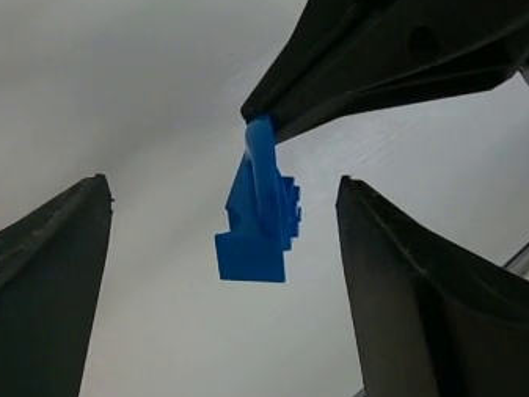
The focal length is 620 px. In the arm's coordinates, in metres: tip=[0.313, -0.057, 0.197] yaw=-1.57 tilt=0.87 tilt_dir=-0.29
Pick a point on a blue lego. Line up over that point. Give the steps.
Blue lego: pixel (262, 206)
Spot straight below the gripper: (121, 135)
Gap right in the image ~ 0.016 m
Gap up in the image ~ -0.007 m
Image right, in the arm's axes = (cos(yaw), sin(yaw)) = (cos(-1.57), sin(-1.57)) = (0.001, -1.000)
Image up, in the arm's axes = (-sin(yaw), cos(yaw)) = (1.000, 0.001)
Move = gap right * image right + gap up * image up = 0.016 * (0.001, -1.000) + (-0.007) * (1.000, 0.001) = (-0.007, -0.016) m
New position = tip + move = (0.313, -0.057) + (-0.007, -0.016) = (0.306, -0.073) m
Length of the move = sqrt((-0.007)**2 + (-0.016)**2) = 0.017 m
Already lined up (within 0.02 m)? 0.017 < 0.02, so yes
